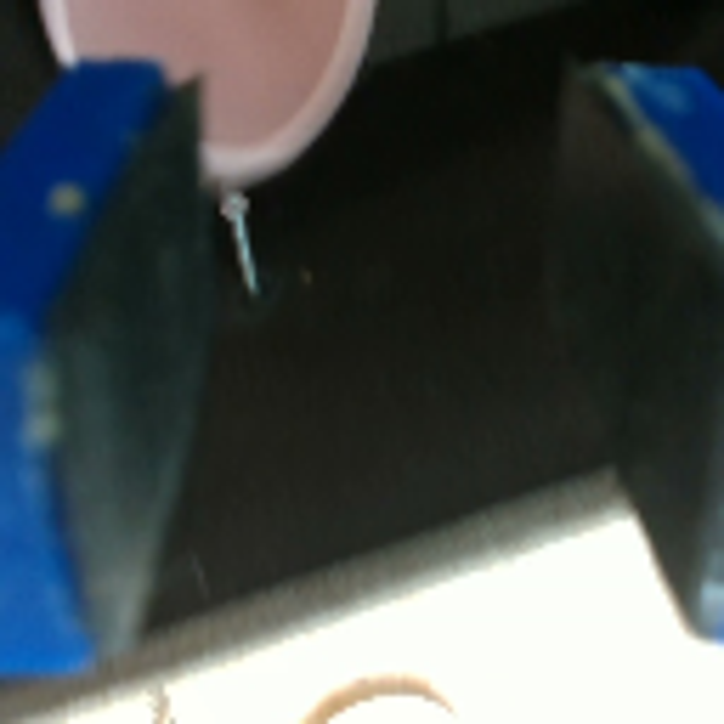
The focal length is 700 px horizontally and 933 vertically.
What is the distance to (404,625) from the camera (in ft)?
2.448

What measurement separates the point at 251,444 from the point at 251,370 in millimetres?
58

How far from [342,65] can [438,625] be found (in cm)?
45.7

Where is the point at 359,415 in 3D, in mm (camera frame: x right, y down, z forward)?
(-4, 38, 636)

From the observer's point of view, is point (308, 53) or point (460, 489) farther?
point (460, 489)

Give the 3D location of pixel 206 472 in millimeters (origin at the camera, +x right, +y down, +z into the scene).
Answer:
(-143, 77, 638)

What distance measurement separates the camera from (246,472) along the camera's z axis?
643 mm

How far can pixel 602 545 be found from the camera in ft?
2.421

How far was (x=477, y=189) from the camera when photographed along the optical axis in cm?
56.9

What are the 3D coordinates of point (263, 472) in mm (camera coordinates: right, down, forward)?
(-93, 78, 646)

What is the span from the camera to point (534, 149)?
563mm

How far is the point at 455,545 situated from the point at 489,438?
0.337 feet

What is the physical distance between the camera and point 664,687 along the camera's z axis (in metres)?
0.838

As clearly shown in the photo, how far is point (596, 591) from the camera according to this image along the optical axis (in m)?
0.764

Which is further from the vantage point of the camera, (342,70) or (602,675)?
(602,675)

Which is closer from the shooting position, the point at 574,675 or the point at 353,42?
the point at 353,42

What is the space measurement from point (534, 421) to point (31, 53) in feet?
1.561

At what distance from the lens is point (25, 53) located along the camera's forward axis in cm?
48.9

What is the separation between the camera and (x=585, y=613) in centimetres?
77.5

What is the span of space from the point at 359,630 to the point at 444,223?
348 mm
